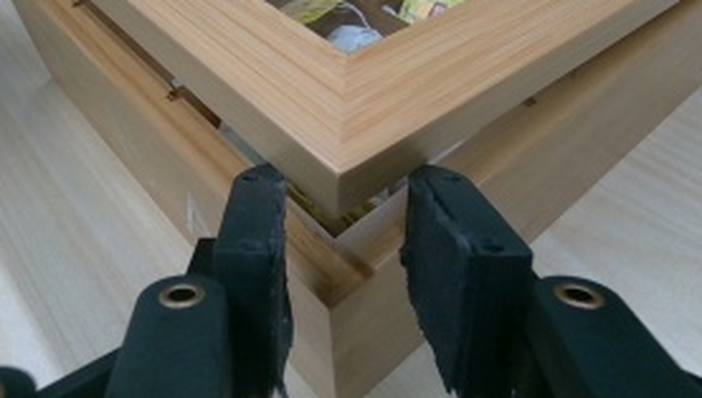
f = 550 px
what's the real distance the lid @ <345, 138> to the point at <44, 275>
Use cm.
Approx. 17.0 centimetres
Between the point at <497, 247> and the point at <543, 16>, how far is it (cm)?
Approx. 7.3 centimetres
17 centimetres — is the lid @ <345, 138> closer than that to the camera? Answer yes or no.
Yes
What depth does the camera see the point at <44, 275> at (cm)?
Approx. 20.3 centimetres
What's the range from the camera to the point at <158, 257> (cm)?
Approx. 20.8 centimetres
